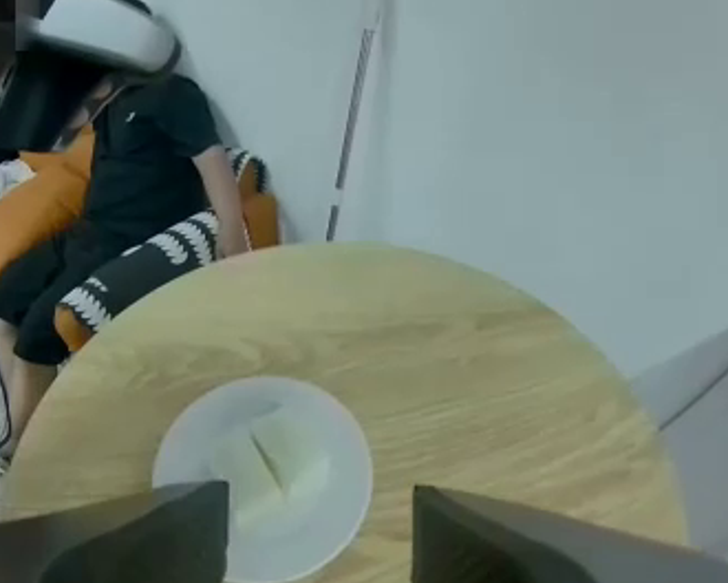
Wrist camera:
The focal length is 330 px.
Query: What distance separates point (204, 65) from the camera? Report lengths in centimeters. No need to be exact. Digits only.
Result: 86
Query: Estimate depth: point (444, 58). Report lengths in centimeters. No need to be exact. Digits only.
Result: 62
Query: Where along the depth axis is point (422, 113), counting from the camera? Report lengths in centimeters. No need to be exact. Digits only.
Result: 71
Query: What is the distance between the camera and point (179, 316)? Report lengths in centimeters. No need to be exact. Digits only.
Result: 35
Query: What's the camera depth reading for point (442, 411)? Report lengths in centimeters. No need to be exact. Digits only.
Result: 28
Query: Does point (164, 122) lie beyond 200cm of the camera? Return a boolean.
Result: false
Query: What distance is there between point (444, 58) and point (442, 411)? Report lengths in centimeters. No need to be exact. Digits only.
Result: 68
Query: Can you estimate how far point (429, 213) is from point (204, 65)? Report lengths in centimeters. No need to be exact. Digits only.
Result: 81
